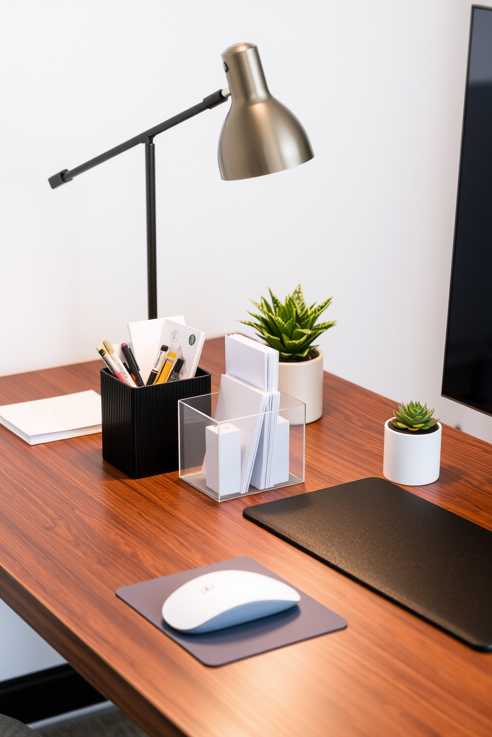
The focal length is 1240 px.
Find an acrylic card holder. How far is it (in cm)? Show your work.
Position in the image: (240, 447)
Endpoints: (180, 448), (304, 447)
Size in pixels = sqrt((304 - 180)^2 + (448 - 447)^2) = 124 px
Actual size: about 12.3 cm
Depth = focal length * actual size / size in pixels = 1240 * 12.3 / 124 = 123.0 cm
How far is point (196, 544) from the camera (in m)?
1.128
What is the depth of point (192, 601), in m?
1.006
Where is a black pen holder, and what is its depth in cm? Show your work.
Position in the image: (145, 422)
Endpoints: (114, 465), (198, 366)
Size in pixels = sqrt((198 - 114)^2 + (465 - 366)^2) = 130 px
Actual size: about 13.2 cm
Depth = focal length * actual size / size in pixels = 1240 * 13.2 / 130 = 125.9 cm
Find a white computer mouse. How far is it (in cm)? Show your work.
Position in the image: (225, 600)
Endpoints: (162, 611), (295, 590)
Size in pixels = sqrt((295 - 162)^2 + (611 - 590)^2) = 135 px
Actual size: about 10.9 cm
Depth = focal length * actual size / size in pixels = 1240 * 10.9 / 135 = 100.1 cm
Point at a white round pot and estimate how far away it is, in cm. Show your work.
Position in the image: (304, 384)
Endpoints: (296, 361), (317, 418)
Size in pixels = sqrt((317 - 296)^2 + (418 - 361)^2) = 61 px
Actual size: about 6.9 cm
Depth = focal length * actual size / size in pixels = 1240 * 6.9 / 61 = 140.3 cm
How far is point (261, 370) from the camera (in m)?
1.246
